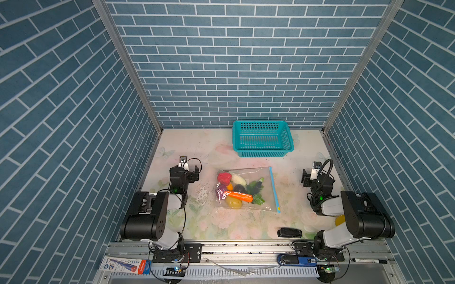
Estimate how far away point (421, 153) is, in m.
0.63
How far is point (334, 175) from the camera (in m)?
1.02
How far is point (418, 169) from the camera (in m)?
0.64
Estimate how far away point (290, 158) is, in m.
1.08
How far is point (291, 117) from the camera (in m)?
1.20
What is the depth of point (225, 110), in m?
1.15
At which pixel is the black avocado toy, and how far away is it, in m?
(238, 187), 0.895 m
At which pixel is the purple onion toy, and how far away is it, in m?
(222, 188), 0.835 m
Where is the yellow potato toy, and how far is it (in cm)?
(234, 204), 85.3 cm
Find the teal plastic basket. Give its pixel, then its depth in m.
(251, 138), 1.185 m
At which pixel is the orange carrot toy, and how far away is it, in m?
(245, 198), 0.841 m
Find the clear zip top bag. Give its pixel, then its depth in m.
(236, 188), 0.891 m
